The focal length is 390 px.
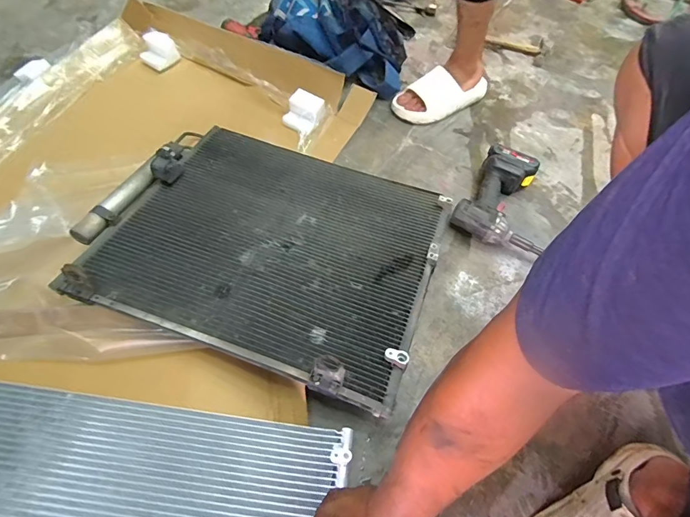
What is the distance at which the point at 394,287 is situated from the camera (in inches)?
28.75

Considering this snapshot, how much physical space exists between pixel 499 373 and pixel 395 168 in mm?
748

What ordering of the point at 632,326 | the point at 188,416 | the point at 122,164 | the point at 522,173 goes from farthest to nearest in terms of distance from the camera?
the point at 122,164, the point at 522,173, the point at 188,416, the point at 632,326

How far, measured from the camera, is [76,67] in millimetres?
1083

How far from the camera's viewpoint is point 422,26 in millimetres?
1274

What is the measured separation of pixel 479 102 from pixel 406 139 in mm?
239

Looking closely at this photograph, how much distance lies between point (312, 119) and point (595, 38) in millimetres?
946

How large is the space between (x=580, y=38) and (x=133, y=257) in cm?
139.2

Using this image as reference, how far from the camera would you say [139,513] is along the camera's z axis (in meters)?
0.499

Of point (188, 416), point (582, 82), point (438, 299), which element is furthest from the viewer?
point (582, 82)

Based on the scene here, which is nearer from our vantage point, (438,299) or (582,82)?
(438,299)

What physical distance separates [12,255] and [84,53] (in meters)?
0.659

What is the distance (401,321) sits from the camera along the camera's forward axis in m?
0.680

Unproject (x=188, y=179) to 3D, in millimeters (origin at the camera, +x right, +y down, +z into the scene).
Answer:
(-345, -171, 870)

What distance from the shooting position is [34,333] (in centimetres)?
69.5

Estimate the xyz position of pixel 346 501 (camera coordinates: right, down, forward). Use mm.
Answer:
(1, 281, 425)

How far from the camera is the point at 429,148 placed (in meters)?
1.002

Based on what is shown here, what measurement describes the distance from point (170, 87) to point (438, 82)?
2.391ft

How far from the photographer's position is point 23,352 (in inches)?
26.09

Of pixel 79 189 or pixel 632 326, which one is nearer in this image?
pixel 632 326

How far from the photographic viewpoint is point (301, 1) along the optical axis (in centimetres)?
109.9

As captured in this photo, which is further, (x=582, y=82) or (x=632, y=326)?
(x=582, y=82)

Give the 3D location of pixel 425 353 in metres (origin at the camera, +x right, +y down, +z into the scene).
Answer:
(0.150, 0.181, 0.713)
